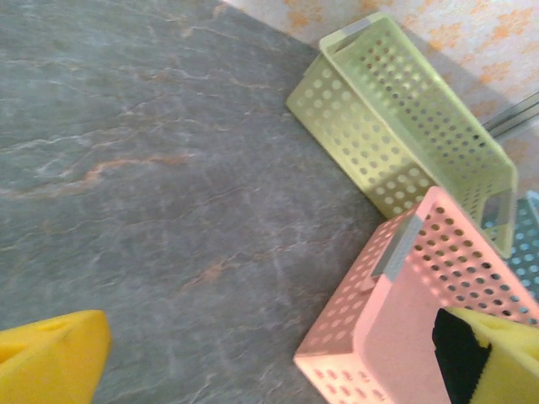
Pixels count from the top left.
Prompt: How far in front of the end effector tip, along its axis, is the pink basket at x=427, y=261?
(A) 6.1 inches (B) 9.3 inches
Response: B

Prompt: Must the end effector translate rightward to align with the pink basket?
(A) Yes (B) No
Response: A

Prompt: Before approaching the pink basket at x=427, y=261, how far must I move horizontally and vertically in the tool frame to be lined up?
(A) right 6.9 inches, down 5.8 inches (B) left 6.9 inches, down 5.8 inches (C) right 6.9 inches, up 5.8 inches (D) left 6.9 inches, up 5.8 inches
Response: A

